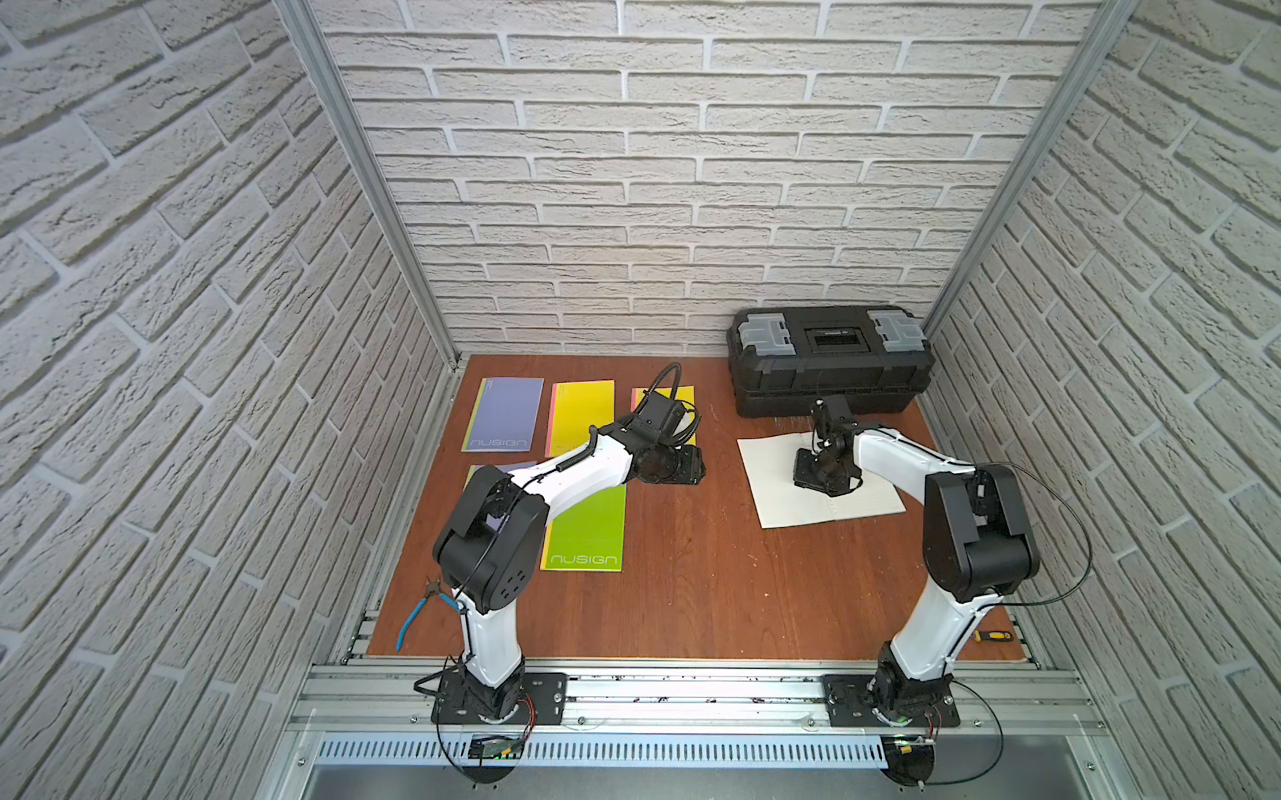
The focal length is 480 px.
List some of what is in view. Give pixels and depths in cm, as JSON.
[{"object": "aluminium mounting rail", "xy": [1031, 698], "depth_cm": 77.6}, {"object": "black plastic toolbox", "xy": [784, 360], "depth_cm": 99.5}]
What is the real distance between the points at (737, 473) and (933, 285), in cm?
62.8
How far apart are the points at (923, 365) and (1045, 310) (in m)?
0.22
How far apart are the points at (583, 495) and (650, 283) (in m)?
0.65
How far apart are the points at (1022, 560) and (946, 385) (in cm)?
72.5
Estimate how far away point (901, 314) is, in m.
1.08
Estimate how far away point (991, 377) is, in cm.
98.3
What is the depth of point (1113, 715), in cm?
72.5
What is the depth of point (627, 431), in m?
0.70
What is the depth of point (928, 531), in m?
0.54
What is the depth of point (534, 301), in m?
1.15
